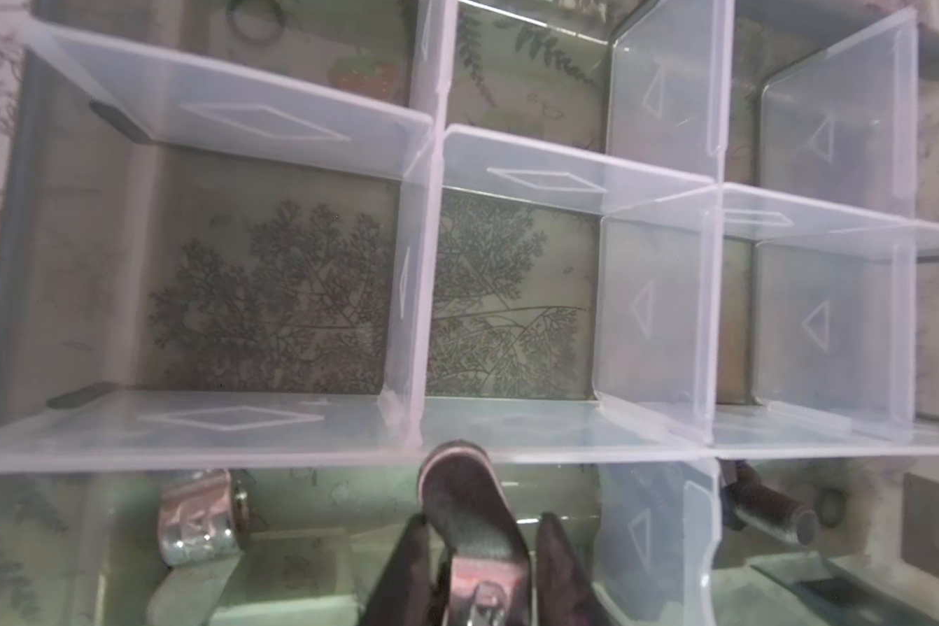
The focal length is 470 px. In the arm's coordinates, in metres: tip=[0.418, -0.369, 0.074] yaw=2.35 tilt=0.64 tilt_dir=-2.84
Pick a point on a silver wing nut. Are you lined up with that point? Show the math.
Silver wing nut: at (472, 556)
Going straight down, the gripper lands at: (491, 531)
Gap right in the picture ~ -0.006 m
Gap up in the picture ~ 0.000 m
Picture right, in the arm's axes = (cos(yaw), sin(yaw)) = (cos(2.35), sin(2.35)) = (-0.703, 0.711)
Picture up, in the arm's axes = (-sin(yaw), cos(yaw)) = (-0.711, -0.703)
Move = gap right * picture right + gap up * picture up = -0.006 * (-0.703, 0.711) + 0.000 * (-0.711, -0.703) = (0.004, -0.004) m
Goal = tip + move = (0.418, -0.369) + (0.004, -0.004) = (0.422, -0.373) m
Distance to move = sqrt(0.004**2 + (-0.004)**2) = 0.006 m
Lined up (within 0.02 m)? 0.006 < 0.02, so yes
